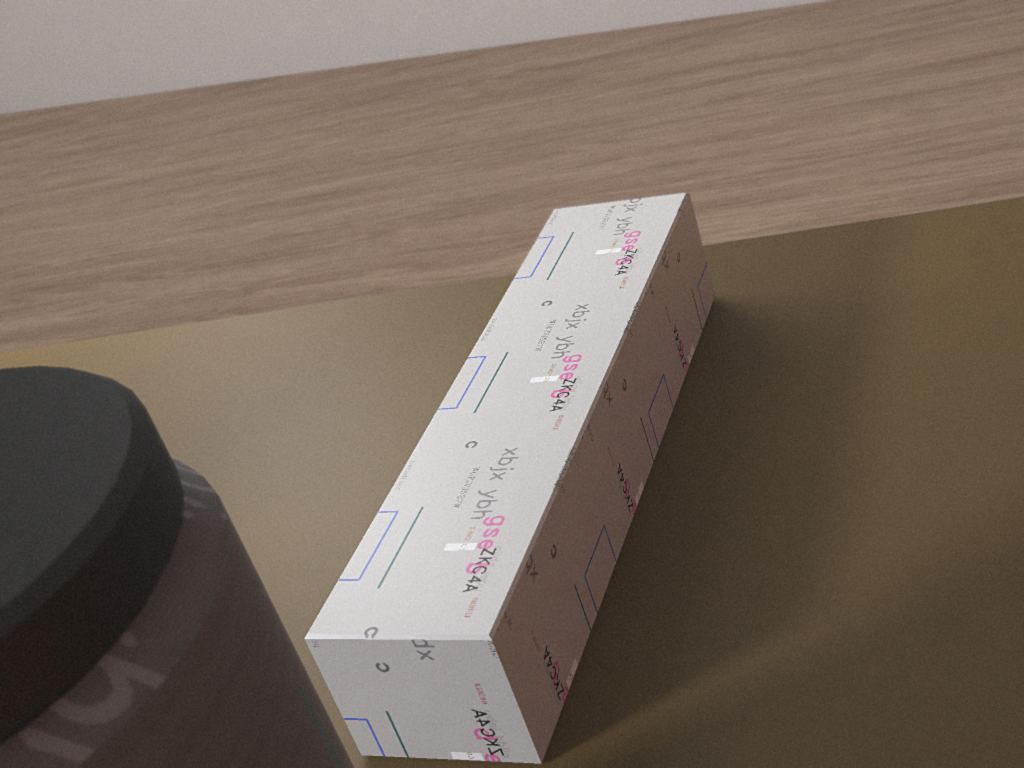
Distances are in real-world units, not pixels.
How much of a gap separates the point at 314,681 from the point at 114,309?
2058mm

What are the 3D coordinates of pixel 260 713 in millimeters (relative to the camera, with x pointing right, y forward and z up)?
(-34, 197, -45)

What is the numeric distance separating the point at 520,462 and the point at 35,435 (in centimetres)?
17.1

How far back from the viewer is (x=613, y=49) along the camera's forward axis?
8.773 ft

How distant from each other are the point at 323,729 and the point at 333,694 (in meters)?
0.115

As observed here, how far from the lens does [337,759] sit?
22.2 centimetres

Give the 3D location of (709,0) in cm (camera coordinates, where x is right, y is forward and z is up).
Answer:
(36.3, 265.0, 70.5)

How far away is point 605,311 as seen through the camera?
406mm

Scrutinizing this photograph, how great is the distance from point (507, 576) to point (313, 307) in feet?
0.859

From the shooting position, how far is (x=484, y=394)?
388mm

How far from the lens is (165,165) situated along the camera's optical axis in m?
2.872

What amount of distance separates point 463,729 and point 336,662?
3.2 cm

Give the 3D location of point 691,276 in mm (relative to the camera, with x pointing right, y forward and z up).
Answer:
(56, 452, 34)

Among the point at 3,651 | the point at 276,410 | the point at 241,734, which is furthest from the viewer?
the point at 276,410

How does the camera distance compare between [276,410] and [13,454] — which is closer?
[13,454]

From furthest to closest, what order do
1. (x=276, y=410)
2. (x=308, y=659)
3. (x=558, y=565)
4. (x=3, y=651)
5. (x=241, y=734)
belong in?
(x=276, y=410) → (x=308, y=659) → (x=558, y=565) → (x=241, y=734) → (x=3, y=651)

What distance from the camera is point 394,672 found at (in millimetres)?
320

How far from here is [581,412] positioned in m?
0.366

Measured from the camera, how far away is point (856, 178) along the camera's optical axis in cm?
195.9

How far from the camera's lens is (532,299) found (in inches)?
16.74

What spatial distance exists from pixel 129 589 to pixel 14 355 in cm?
45.8

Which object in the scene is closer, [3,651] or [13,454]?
[3,651]
